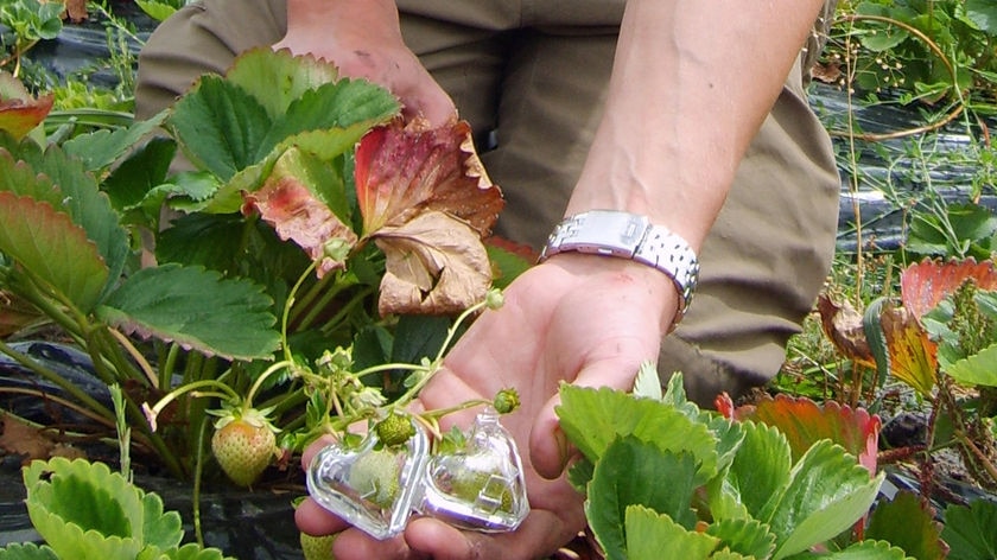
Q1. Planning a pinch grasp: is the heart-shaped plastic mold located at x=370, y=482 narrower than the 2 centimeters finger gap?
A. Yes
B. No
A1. B

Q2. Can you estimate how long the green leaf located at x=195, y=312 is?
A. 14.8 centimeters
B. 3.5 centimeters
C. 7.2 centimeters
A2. C

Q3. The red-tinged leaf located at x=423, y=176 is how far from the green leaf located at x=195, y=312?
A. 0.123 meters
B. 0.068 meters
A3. A

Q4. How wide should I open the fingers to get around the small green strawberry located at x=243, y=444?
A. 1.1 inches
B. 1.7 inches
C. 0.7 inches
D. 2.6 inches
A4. A

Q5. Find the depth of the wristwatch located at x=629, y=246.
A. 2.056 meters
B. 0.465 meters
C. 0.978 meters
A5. C

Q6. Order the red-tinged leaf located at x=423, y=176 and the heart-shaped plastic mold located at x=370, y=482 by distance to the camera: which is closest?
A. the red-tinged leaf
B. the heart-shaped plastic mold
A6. B

